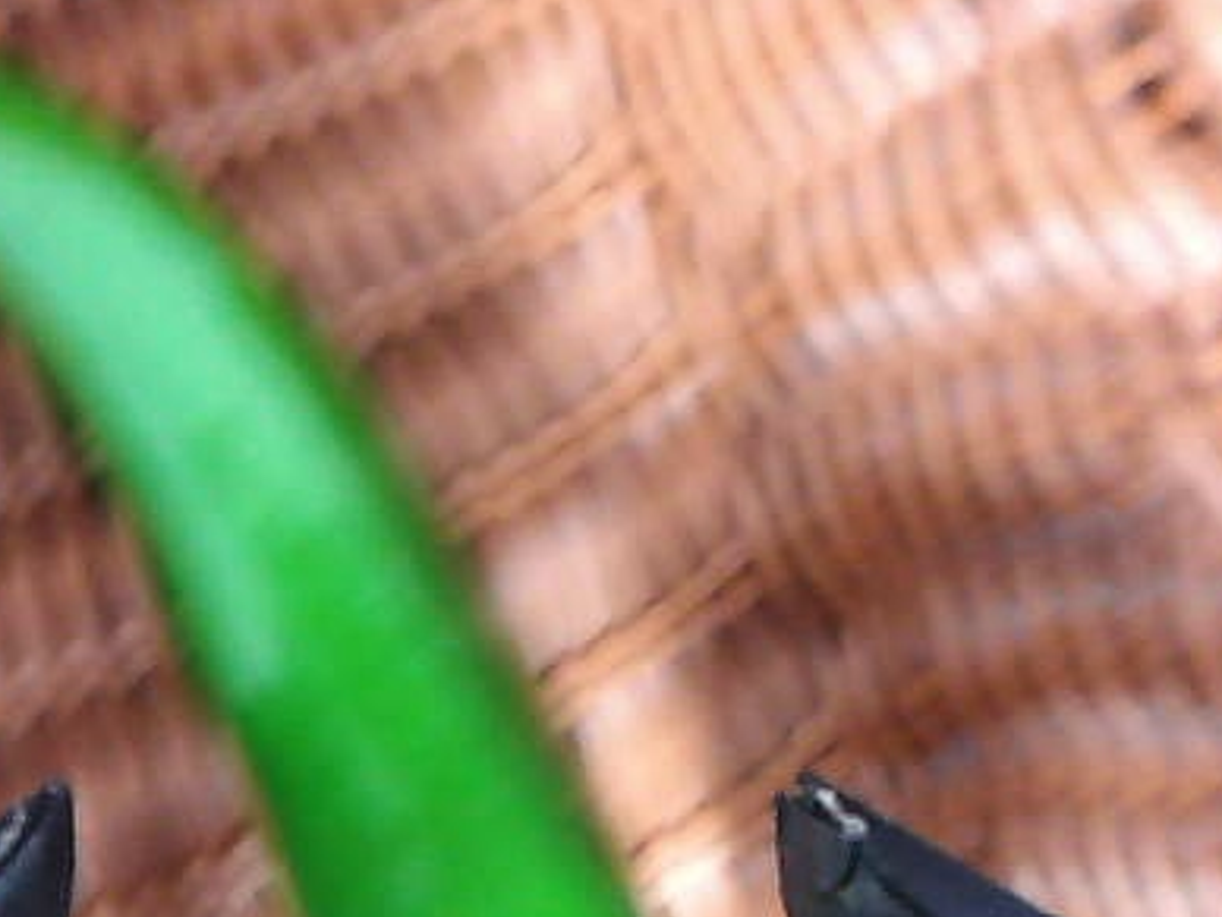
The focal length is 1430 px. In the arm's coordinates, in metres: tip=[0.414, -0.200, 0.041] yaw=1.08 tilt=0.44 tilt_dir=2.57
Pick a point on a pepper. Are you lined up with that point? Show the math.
Pepper: at (316, 631)
Spot straight below the gripper: (432, 829)
Offset right in the image ≈ -0.010 m
Offset up in the image ≈ 0.019 m
Image right, in the arm's axes = (cos(yaw), sin(yaw)) = (cos(1.08), sin(1.08)) = (0.471, 0.882)
Image up, in the arm's axes = (-sin(yaw), cos(yaw)) = (-0.882, 0.471)
Move = offset right × image right + offset up × image up = -0.010 × (0.471, 0.882) + 0.019 × (-0.882, 0.471) = (-0.021, 0.000) m
Target = tip + move = (0.414, -0.200) + (-0.021, 0.000) = (0.393, -0.200) m
Length of the move = √((-0.021)² + 0.000²) = 0.021 m
Lined up (within 0.02 m)? 0.021 ≥ 0.02, so no
